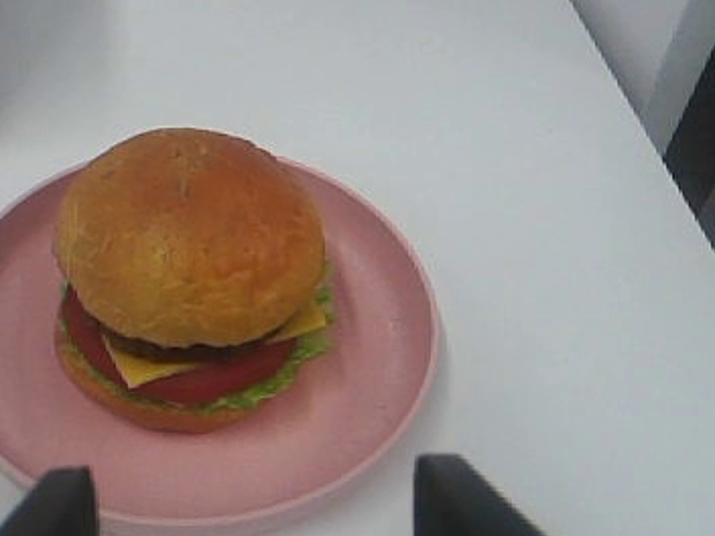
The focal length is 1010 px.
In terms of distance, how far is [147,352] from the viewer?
39.1 cm

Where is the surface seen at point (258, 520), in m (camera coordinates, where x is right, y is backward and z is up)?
(-0.037, -0.377, -0.094)

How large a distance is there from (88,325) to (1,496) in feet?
0.25

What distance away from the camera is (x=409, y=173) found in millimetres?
556

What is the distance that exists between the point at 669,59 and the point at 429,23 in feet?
0.48

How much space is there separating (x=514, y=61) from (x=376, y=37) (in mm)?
86

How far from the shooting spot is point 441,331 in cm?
44.3

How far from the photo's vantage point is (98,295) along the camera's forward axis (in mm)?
368

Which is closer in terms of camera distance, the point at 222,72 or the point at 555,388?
the point at 555,388

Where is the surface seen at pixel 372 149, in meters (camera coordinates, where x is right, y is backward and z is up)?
(0.008, -0.567, 0.066)

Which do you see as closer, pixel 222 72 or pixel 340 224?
pixel 340 224

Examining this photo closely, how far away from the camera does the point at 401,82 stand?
0.61 metres

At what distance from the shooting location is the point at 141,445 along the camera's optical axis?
41.2 cm

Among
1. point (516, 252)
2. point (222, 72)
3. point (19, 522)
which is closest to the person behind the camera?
point (19, 522)

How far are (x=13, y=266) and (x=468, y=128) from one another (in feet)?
0.89

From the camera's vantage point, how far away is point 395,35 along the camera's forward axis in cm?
64.6

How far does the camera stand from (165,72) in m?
0.59

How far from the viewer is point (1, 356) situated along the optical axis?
16.60 inches

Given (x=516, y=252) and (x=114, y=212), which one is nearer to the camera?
(x=114, y=212)

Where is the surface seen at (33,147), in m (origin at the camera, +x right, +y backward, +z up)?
(-0.175, -0.535, 0.066)

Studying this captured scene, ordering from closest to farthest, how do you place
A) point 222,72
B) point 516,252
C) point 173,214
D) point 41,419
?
point 173,214, point 41,419, point 516,252, point 222,72

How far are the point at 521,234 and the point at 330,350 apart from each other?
0.14 metres

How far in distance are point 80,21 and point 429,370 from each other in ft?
1.12
